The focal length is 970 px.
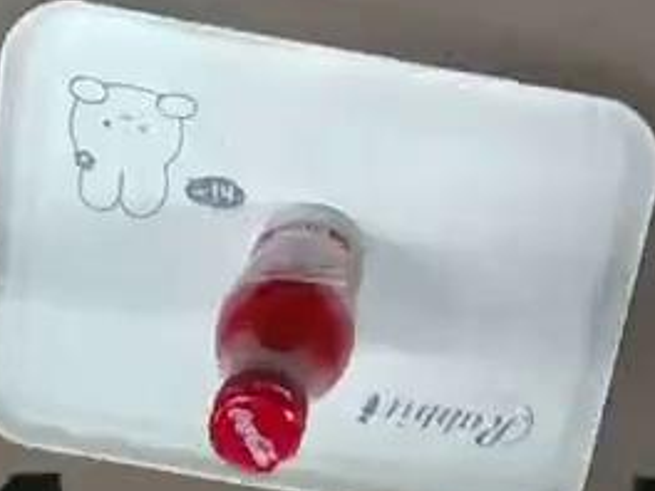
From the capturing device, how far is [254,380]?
0.302m

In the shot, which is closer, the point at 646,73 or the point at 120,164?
the point at 646,73

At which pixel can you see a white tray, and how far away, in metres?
(115,390), 0.497 metres

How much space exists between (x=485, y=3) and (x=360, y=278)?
144mm

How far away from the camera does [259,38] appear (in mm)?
442

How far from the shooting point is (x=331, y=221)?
46.3 centimetres

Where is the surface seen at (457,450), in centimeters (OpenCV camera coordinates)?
(6.7, 10.3, 49.2)

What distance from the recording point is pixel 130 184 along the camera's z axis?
1.534 ft

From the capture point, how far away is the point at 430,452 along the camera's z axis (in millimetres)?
493

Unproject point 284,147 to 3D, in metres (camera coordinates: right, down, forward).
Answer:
(-0.020, -0.047, 0.457)

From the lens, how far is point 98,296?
48.4 cm

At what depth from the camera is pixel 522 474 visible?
1.615 ft

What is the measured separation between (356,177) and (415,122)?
38mm

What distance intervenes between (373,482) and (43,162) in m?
0.228

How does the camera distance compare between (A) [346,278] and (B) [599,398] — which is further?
(B) [599,398]

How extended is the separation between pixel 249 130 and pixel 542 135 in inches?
5.42

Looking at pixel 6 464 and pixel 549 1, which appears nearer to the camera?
pixel 549 1

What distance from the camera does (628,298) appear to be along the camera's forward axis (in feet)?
1.519
